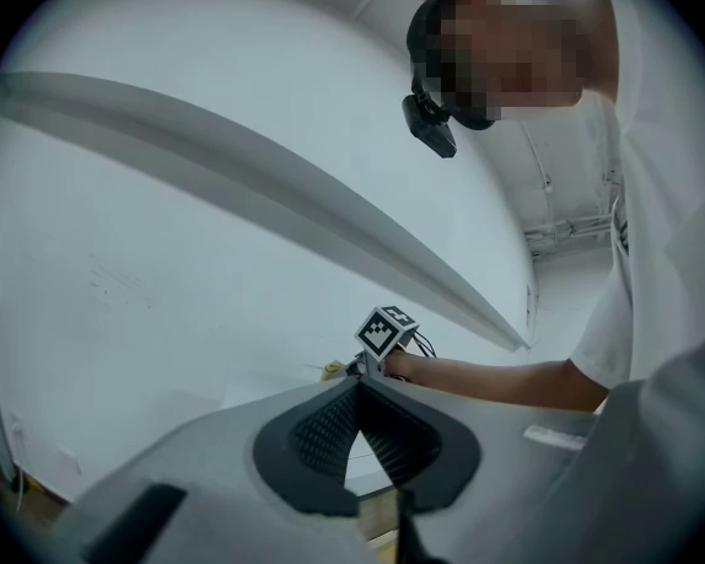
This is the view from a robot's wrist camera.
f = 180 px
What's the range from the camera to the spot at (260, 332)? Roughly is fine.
478 millimeters
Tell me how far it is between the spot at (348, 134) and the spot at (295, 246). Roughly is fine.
396 millimeters
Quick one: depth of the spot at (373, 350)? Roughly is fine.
275 millimeters
